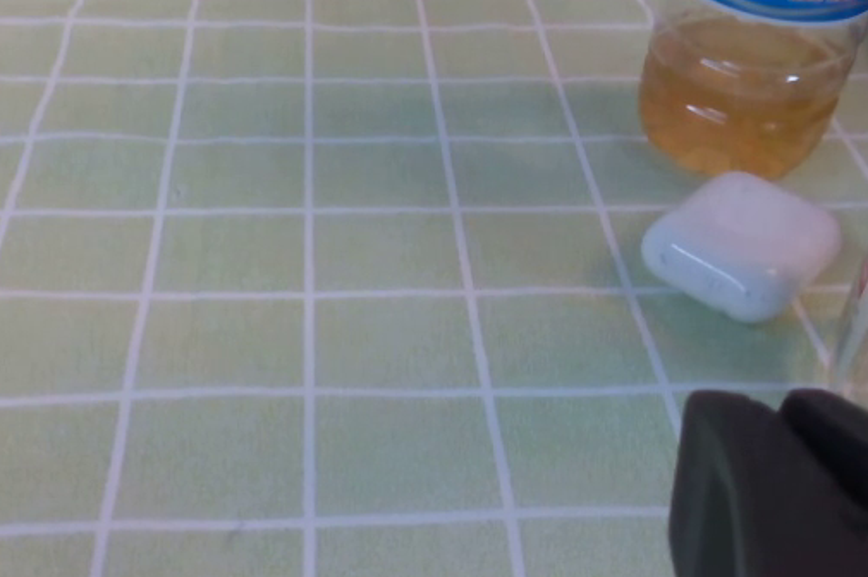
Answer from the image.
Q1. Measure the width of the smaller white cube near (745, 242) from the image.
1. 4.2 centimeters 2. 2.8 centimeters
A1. 1.

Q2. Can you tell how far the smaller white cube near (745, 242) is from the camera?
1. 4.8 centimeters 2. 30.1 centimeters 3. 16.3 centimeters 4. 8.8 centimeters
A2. 2.

